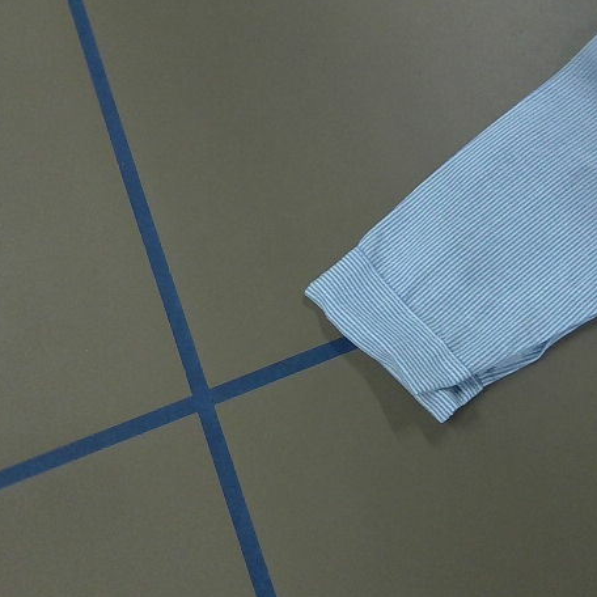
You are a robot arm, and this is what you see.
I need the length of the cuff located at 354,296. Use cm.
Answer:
11.1 centimeters
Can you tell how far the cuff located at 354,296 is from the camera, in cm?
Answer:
36.5 centimeters
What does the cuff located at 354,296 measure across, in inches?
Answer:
1.4 inches
